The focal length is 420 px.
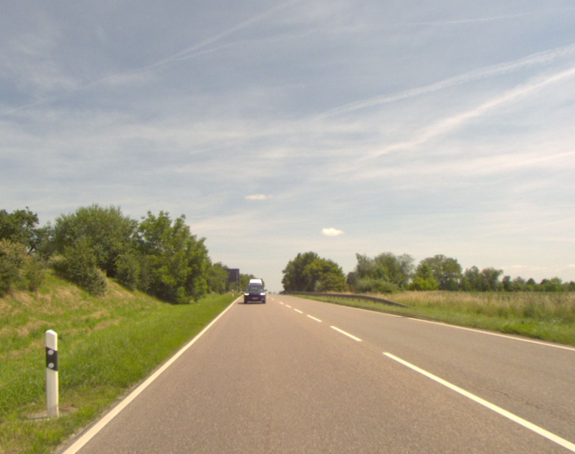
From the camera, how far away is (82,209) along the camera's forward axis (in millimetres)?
35765

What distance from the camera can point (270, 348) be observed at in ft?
33.9

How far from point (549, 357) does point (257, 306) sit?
2351 cm

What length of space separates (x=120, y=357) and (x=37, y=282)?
8848 millimetres

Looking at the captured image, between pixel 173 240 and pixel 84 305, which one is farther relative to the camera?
pixel 173 240

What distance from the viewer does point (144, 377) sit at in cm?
698

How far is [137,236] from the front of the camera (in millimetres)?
34915

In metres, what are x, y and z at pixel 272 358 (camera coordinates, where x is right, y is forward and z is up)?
(-0.37, 9.07, -2.95)

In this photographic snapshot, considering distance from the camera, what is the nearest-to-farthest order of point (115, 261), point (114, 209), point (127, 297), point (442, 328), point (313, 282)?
1. point (442, 328)
2. point (127, 297)
3. point (115, 261)
4. point (114, 209)
5. point (313, 282)

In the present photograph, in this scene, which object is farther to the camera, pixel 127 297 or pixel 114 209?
pixel 114 209

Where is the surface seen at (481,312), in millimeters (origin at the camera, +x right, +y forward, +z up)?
(7742, 17156, -3486)

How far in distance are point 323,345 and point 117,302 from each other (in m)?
15.8

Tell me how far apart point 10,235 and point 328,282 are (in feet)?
137

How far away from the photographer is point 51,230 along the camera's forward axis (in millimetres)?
33959

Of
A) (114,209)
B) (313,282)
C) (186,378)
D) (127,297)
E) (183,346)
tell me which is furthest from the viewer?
(313,282)

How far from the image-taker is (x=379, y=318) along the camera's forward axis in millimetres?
18234

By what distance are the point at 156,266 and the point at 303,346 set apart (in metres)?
25.8

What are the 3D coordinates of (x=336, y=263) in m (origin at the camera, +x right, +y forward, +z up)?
(7.72, 69.71, -6.20)

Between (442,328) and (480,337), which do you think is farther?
(442,328)

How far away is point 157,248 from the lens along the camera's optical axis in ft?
123

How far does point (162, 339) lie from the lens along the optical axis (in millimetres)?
11428

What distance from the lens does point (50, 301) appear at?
1577 centimetres

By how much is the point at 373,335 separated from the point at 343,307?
15.1 metres
